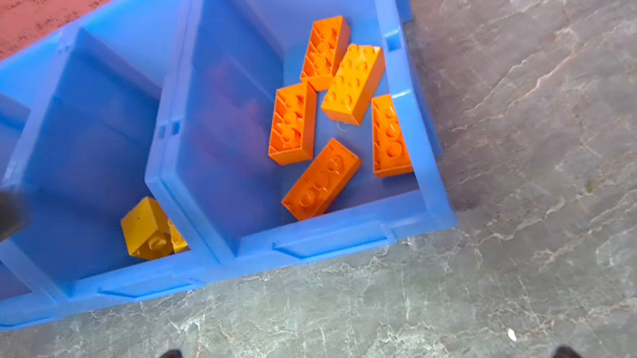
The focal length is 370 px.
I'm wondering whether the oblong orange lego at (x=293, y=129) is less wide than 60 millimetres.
yes
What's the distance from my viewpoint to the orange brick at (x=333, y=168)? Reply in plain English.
The depth is 293 millimetres.
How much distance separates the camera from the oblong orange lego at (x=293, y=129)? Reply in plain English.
310 millimetres.
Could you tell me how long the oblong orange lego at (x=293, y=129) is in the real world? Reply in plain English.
It comes to about 69 millimetres.
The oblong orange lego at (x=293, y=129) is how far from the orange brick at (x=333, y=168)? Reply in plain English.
Estimated: 49 millimetres.
